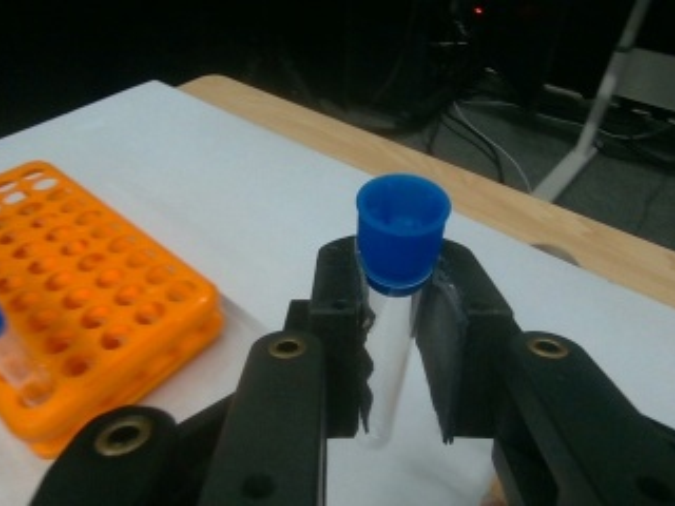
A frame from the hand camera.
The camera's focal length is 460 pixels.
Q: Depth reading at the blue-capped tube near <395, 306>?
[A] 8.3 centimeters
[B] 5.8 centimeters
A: A
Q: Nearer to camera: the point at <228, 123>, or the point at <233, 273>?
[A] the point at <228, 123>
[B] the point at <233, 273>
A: B
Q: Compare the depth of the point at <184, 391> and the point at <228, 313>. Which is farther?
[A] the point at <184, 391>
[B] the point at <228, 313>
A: B
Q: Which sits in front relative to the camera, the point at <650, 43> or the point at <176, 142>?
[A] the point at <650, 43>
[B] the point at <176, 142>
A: B
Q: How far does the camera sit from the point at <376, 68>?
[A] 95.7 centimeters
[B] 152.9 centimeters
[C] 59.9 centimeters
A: B
